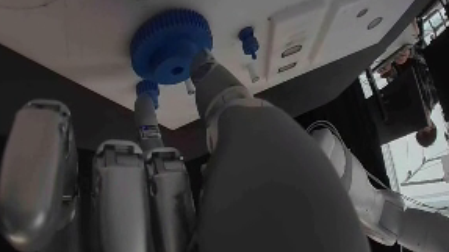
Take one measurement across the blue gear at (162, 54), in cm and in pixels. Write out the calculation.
Actual size ≈ 5.3 cm
Opposite edges: (144, 78), (195, 12)
Size in the image = √((195 − 144)² + (78 − 12)²) = 83 px
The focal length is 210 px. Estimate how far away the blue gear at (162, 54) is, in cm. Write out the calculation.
Distance = focal length × actual size ÷ size in the image = 210 × 5.3 ÷ 83 = 13.4 cm
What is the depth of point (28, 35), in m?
0.09
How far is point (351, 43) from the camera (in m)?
0.23
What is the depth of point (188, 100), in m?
0.26
